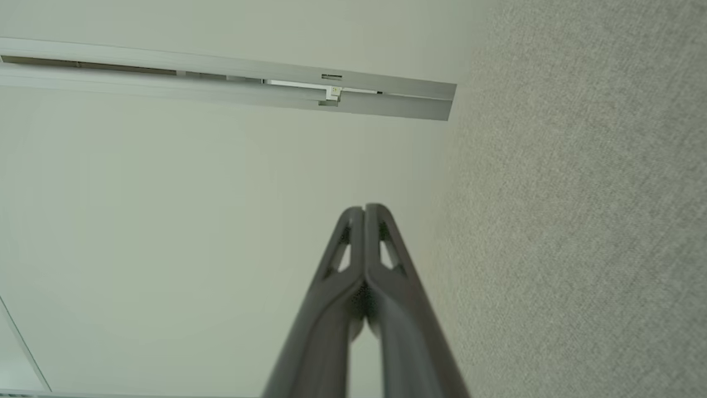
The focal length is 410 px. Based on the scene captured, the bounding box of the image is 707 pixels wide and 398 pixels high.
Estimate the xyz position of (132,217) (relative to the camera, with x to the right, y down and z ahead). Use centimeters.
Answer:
(-46.9, 4.0, 86.5)

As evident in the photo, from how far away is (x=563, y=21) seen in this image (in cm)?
22.9

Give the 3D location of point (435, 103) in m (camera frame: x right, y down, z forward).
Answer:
(0.154, -0.177, 0.752)

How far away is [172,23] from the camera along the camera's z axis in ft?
2.114

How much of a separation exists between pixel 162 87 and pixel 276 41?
0.701ft

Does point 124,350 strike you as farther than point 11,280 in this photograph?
Yes

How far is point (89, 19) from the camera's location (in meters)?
0.635

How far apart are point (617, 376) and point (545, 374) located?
52mm

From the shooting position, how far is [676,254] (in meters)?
0.153

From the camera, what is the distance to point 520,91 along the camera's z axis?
27.1 cm

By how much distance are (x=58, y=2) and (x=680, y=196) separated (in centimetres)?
80.9

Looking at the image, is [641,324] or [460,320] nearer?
[641,324]

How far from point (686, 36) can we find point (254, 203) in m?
0.789

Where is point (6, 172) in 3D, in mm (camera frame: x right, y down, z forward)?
(-689, -51, 790)

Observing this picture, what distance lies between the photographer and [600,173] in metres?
0.193

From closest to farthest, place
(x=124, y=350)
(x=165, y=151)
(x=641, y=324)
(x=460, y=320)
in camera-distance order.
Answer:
(x=641, y=324), (x=460, y=320), (x=165, y=151), (x=124, y=350)

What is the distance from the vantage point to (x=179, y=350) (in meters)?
1.134

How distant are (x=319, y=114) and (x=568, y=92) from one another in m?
0.574

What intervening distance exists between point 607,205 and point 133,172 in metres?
0.825

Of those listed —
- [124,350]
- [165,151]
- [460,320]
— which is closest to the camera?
[460,320]

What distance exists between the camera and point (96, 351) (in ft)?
3.668

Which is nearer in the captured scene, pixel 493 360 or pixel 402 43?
pixel 493 360

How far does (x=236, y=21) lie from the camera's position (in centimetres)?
64.7
